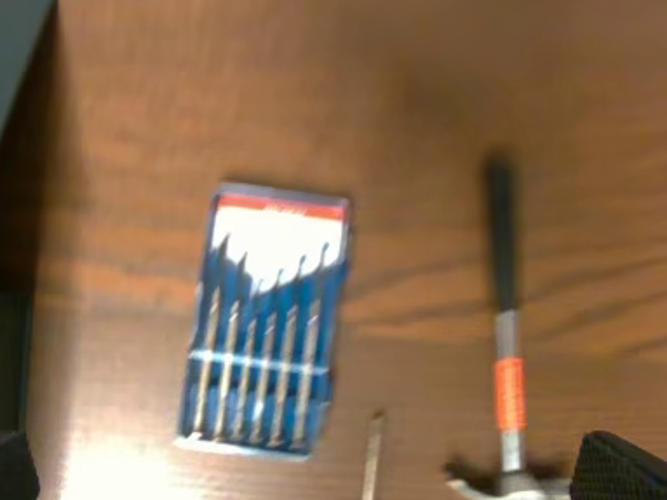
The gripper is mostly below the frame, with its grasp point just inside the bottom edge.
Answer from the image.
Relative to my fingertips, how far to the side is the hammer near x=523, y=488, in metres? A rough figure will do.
0.11 metres right.
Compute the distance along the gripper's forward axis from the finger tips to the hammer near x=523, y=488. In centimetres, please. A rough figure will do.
Around 14 centimetres to go.
